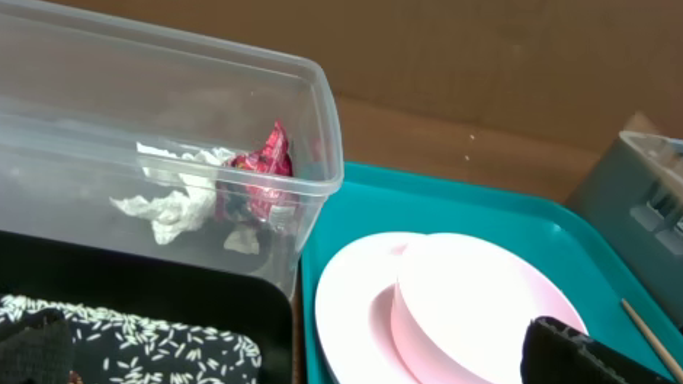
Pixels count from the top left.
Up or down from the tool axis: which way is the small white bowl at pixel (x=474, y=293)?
down
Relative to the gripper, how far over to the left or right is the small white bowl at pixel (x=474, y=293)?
4 inches to the right
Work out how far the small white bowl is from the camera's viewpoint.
12 inches
